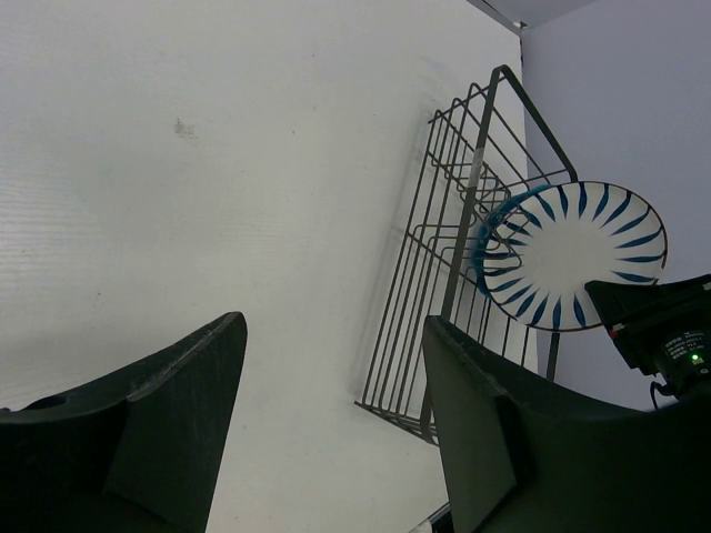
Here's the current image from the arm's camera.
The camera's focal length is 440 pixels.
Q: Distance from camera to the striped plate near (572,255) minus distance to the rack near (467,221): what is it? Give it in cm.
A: 10.5
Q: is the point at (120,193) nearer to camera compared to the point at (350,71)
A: yes
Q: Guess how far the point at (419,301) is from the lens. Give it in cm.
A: 53.0
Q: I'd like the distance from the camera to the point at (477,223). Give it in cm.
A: 57.8
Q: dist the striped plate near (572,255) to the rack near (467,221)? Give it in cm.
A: 18.9
